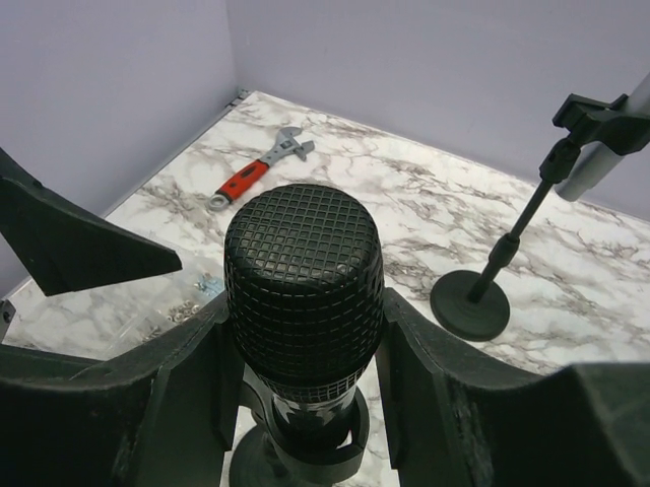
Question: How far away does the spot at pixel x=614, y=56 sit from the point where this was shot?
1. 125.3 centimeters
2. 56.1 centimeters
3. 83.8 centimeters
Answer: 2

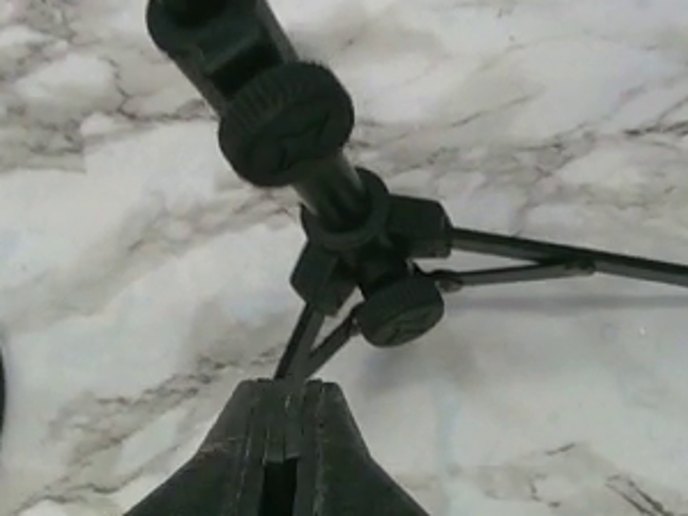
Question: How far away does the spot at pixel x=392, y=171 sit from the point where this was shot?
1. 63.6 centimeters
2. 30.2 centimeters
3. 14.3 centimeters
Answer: 2

